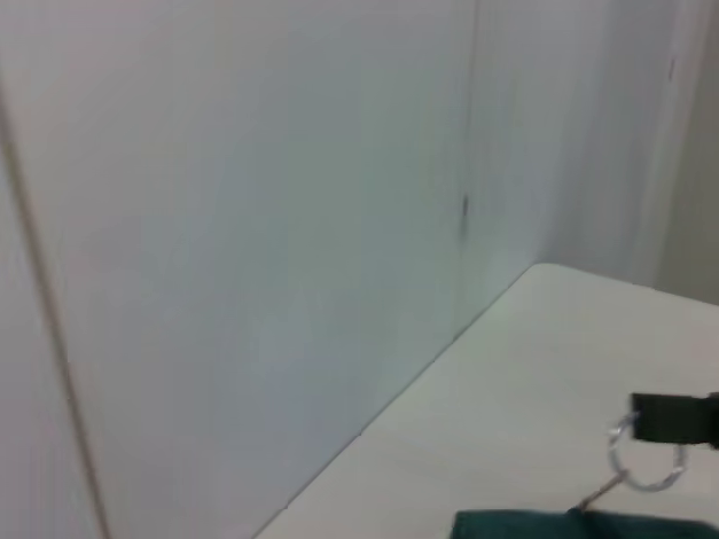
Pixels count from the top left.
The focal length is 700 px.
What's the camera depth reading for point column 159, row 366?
33.6 cm, roughly.

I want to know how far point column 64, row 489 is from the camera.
30.8 cm from the camera.

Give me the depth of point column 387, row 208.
Depth: 47.6 cm.

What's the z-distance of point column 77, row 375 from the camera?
About 29.7 cm from the camera.

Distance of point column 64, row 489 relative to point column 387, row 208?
Just about 26.3 cm.

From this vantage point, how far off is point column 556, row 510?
Around 48.2 cm.

